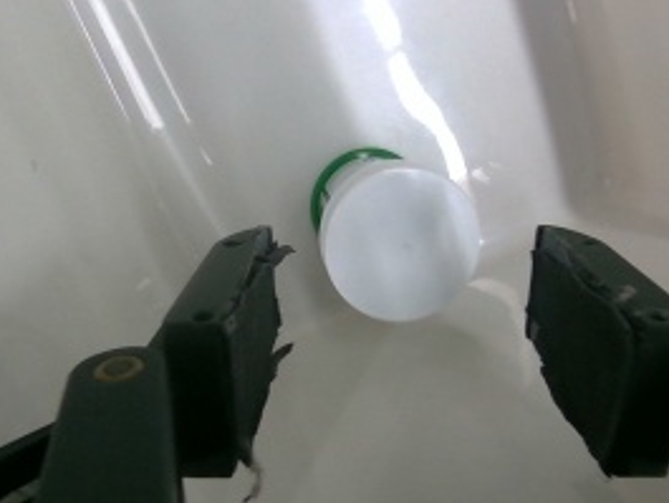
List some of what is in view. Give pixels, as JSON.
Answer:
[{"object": "green ring", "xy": [319, 195]}]

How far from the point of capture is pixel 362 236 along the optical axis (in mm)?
135

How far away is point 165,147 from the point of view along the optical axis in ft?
0.602

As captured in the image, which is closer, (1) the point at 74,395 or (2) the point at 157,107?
(1) the point at 74,395

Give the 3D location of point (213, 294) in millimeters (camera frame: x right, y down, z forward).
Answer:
(-18, 6, 82)

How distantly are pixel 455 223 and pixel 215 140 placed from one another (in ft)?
0.295

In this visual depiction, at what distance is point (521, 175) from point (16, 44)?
0.168 m

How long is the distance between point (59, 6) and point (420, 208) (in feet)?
0.423

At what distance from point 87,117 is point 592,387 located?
0.165 metres

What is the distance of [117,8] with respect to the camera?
0.562 feet

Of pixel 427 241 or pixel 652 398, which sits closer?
pixel 652 398

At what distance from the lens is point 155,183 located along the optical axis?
186 mm

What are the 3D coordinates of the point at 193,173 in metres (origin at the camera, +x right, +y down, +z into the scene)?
(-0.047, -0.026, 0.186)

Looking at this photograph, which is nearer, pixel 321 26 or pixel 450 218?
pixel 450 218

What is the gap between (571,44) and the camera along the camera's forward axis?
184 mm

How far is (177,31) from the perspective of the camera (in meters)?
0.174

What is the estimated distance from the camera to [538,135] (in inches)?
7.56

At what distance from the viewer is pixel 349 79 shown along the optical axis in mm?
182
